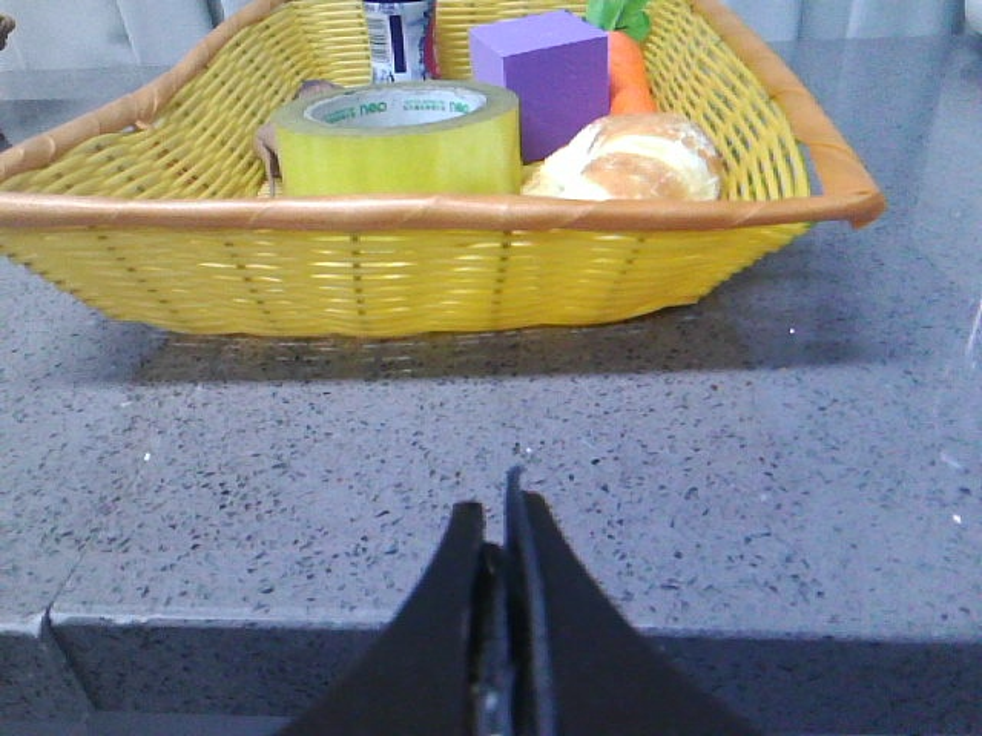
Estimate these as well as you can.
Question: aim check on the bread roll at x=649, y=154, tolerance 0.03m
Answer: No.

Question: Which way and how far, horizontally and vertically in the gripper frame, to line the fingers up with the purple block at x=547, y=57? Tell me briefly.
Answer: Move the gripper 0.026m to the right and 0.075m up.

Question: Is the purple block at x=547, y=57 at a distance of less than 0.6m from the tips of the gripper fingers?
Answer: Yes.

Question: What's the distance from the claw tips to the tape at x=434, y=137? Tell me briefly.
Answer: Something like 0.219m.

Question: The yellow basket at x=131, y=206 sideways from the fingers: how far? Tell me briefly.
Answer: I'd say 0.113m to the left.

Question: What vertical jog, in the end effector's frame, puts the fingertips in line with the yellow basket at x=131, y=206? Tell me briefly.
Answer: Nudge it 0.030m up.

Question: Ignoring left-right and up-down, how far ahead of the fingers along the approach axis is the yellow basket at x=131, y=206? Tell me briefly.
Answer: Still 0.136m.

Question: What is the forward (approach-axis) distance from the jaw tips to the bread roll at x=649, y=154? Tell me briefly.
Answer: About 0.200m.

